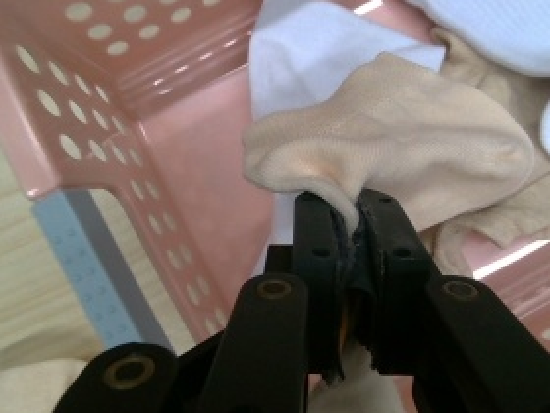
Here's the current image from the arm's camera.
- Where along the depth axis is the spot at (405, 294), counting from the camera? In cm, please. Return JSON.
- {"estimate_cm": 7.8}
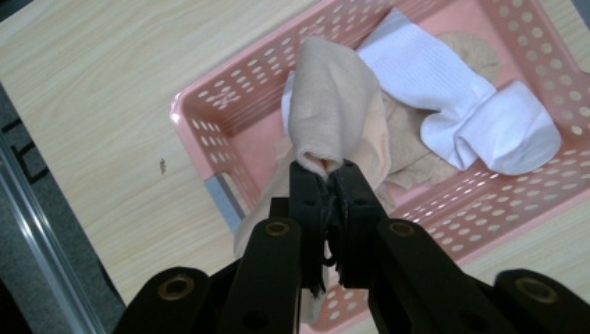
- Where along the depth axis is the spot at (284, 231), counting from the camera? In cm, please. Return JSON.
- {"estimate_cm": 7.4}
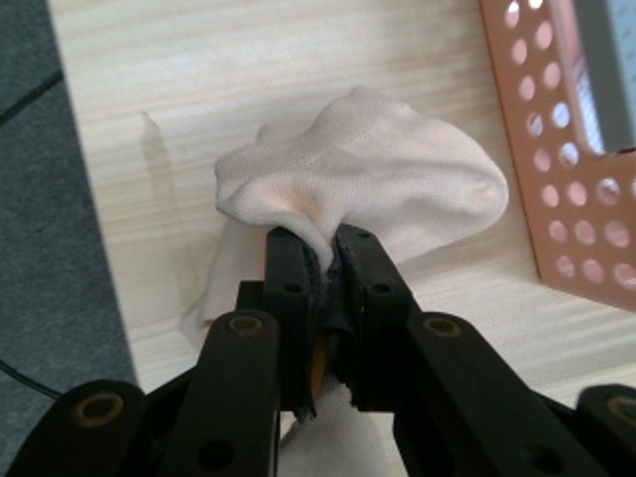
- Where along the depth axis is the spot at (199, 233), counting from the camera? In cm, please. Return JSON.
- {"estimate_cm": 18.9}
